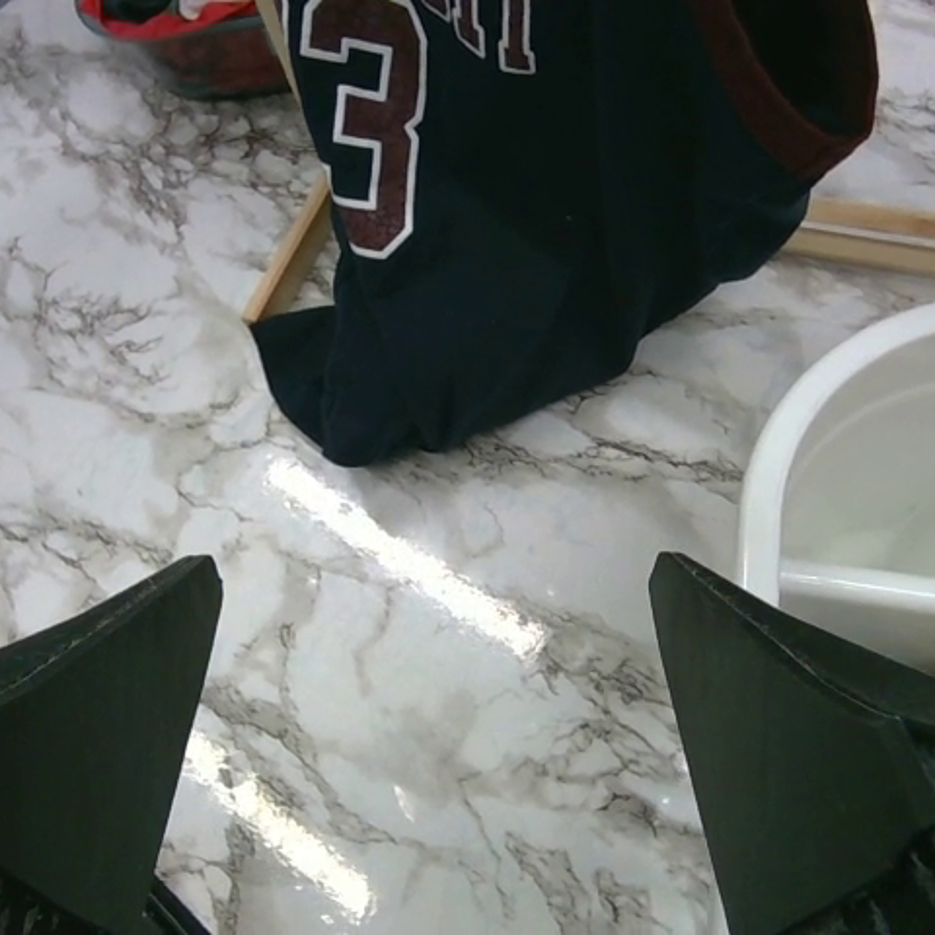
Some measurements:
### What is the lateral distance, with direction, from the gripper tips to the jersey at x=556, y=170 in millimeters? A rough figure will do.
Right 48 mm.

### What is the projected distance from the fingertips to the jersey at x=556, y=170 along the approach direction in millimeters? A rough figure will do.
~227 mm.

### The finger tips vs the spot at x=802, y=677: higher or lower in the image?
Higher.

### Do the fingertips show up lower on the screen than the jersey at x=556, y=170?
Yes.

